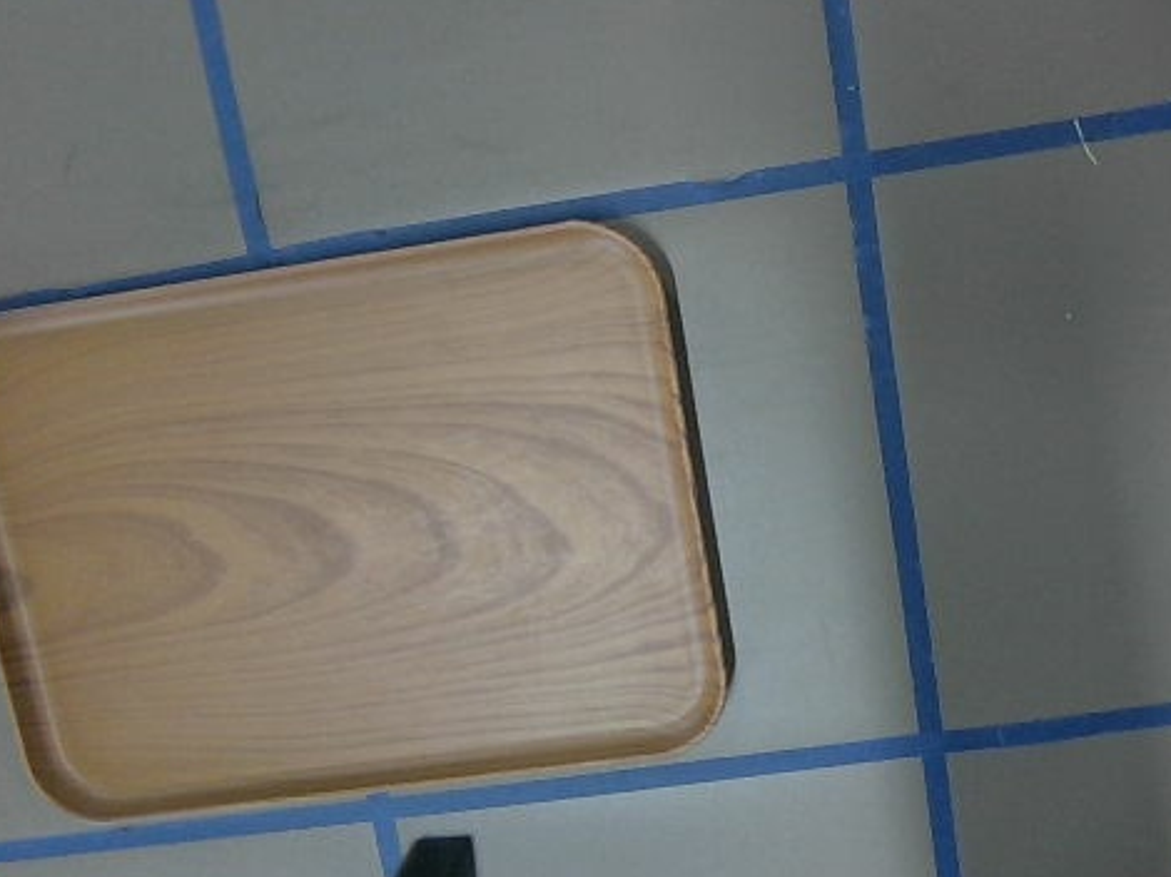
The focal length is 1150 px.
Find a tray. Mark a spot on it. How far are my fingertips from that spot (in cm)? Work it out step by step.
Where the fingertips would meet: at (821, 861), depth ≈ 16.0 cm
Tray: at (335, 524), depth ≈ 48.2 cm
Ahead = object depth − fingertip depth = 48.2 − 16.0 = 32.2 cm
Right of the fingertips ≈ -18.0 cm
Down from the fingertips ≈ -2.4 cm
Distance = √(ahead² + right² + down²) = √(32.2² + (-18.0)² + (-2.4)²) = 37.0 cm
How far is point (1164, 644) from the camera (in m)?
0.48
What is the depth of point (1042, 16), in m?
0.43
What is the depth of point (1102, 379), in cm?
45.8
